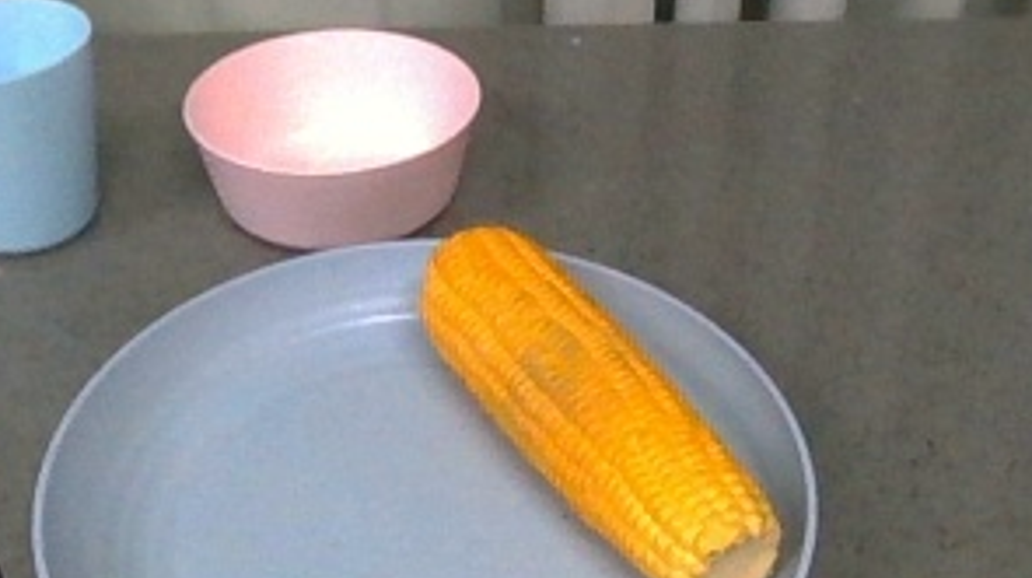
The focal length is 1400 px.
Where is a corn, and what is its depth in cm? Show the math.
Location: (568, 383)
Edges: (541, 468), (655, 365)
Apparent span = √((655 − 541)² + (468 − 365)²) = 154 px
Real span ≈ 4.6 cm
Depth = focal length × real span / apparent span = 1400 × 4.6 / 154 = 41.8 cm
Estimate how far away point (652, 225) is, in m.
0.58
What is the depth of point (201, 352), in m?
0.48
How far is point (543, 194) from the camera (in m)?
0.60
